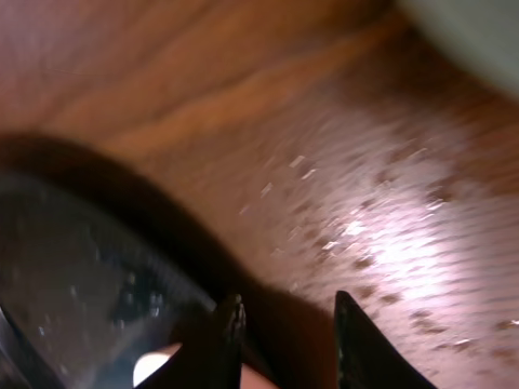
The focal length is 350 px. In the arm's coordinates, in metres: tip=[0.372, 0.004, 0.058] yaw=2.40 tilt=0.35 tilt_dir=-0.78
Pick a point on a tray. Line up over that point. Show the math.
Tray: pixel (38, 282)
Spot straight below the gripper: (339, 210)
Offset right in the image ~ -0.238 m
Offset up in the image ~ -0.108 m
Image right, in the arm's axes = (cos(yaw), sin(yaw)) = (cos(2.40), sin(2.40)) = (-0.737, 0.675)
Image up, in the arm's axes = (-sin(yaw), cos(yaw)) = (-0.675, -0.737)
Move = offset right * image right + offset up * image up = -0.238 * (-0.737, 0.675) + (-0.108) * (-0.675, -0.737) = (0.248, -0.081) m
Target = tip + move = (0.372, 0.004) + (0.248, -0.081) = (0.620, -0.077) m
Length of the move = sqrt(0.248**2 + (-0.081)**2) = 0.261 m
Lined up before moving (within 0.02 m)? 0.261 >= 0.02, so no
